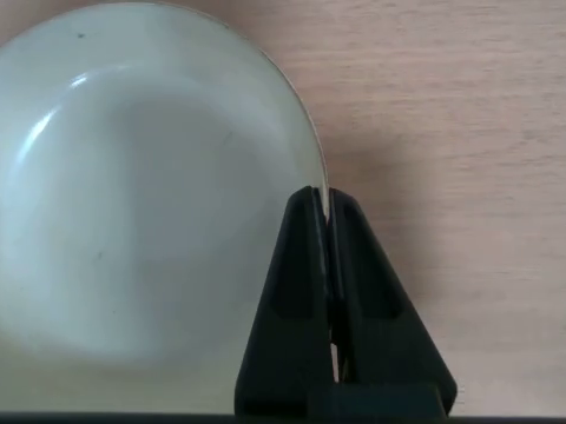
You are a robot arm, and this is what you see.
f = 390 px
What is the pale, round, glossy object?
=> It is a shallow dish, like a plate or bowl.
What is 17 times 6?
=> It is 102.
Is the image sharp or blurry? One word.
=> Blurry
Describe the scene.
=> A pale, shallow round dish rests on a light wood-grain surface. Two dark, tapered gripper fingers reach in from the bottom and meet at the dish's rim.
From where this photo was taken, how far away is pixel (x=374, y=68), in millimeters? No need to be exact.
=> approx. 135 mm
